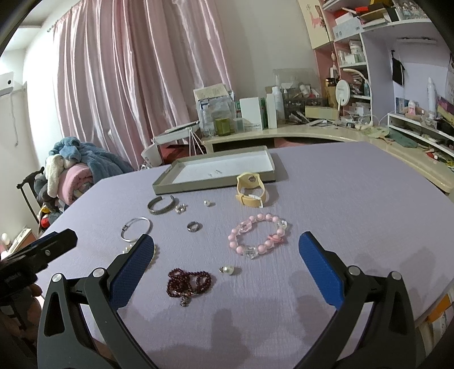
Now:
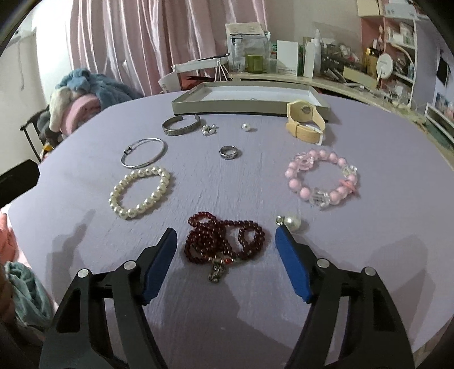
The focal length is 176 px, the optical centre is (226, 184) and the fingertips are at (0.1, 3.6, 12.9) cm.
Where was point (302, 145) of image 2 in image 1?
[247, 210]
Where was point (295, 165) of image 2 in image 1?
[235, 230]
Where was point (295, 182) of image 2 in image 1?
[233, 243]
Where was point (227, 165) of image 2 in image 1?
[192, 237]
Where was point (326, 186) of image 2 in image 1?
[258, 241]
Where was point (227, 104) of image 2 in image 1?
[193, 184]
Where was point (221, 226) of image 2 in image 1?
[186, 276]
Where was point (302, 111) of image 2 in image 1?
[249, 180]
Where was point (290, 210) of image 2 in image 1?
[230, 262]
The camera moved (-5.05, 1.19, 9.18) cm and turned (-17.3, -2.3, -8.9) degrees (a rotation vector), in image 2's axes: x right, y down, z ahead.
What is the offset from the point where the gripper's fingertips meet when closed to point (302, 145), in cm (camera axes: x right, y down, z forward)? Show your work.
In image 1: (247, 210)
Lens distortion: too large to triangulate
Depth ≈ 21.0 cm
Right of the camera ≈ 9.9 cm
Down from the camera ≈ -5.1 cm
From the fingertips = (right, down, depth) − fingertips = (9.9, -5.1, 21.0) − (0.1, 3.6, 12.9) = (9.8, -8.7, 8.1) cm
Between the fingers? no
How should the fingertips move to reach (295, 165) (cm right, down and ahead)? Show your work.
In image 1: (235, 230)
Lens distortion: too large to triangulate
Depth ≈ 16.9 cm
Right of the camera ≈ 7.0 cm
Down from the camera ≈ -2.0 cm
From the fingertips = (right, down, depth) − fingertips = (7.0, -2.0, 16.9) − (0.1, 3.6, 12.9) = (6.9, -5.6, 4.0) cm
Between the fingers? no
